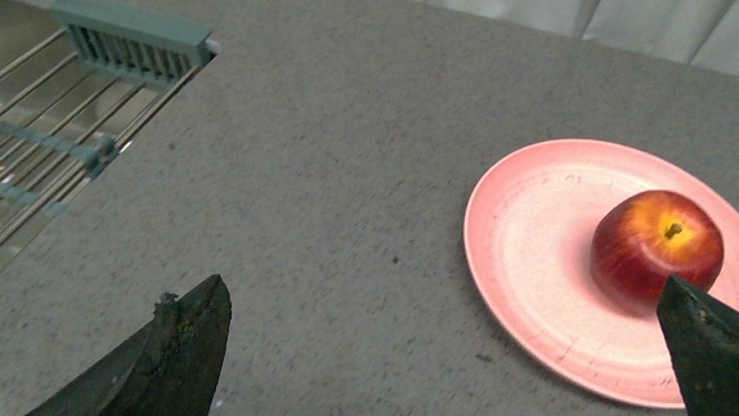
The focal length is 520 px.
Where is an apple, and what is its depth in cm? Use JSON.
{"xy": [655, 236], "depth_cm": 32.0}
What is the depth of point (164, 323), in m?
0.082
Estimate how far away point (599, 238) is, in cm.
34.4
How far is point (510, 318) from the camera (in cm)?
34.8
